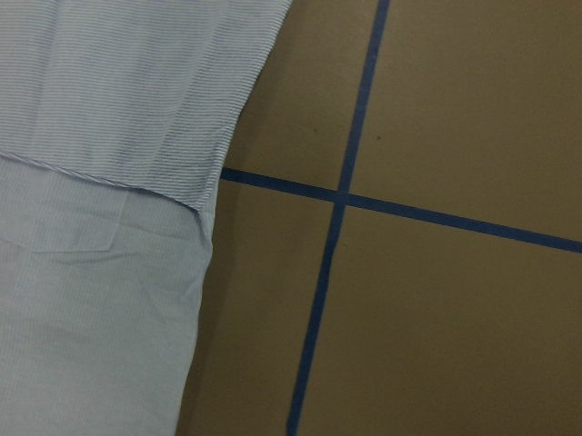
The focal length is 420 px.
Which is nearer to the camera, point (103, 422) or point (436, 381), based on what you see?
point (103, 422)

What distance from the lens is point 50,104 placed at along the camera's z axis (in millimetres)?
333

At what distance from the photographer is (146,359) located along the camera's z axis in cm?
33.0

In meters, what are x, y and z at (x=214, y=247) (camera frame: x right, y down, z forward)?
(-0.064, 0.025, 0.343)

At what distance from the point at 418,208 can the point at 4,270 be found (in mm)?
337

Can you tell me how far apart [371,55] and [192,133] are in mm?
165

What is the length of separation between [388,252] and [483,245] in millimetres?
83

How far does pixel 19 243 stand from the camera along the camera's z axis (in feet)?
1.052

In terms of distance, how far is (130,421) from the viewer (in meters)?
0.329

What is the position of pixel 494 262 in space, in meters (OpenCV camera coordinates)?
(0.174, 0.040, 0.362)

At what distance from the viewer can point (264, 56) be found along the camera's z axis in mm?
346

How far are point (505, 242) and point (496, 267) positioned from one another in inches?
0.90

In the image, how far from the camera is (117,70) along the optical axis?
34.2 centimetres

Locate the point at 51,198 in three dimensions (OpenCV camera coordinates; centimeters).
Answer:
(-18.8, -1.4, 32.7)

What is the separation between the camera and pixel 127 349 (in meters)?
0.330

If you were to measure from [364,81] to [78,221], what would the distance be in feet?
0.850

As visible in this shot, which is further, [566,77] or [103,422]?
[566,77]

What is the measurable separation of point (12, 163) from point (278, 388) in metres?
0.276

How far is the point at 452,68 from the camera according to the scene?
36.4cm

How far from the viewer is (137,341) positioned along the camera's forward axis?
1.085 ft

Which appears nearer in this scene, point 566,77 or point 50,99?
point 50,99
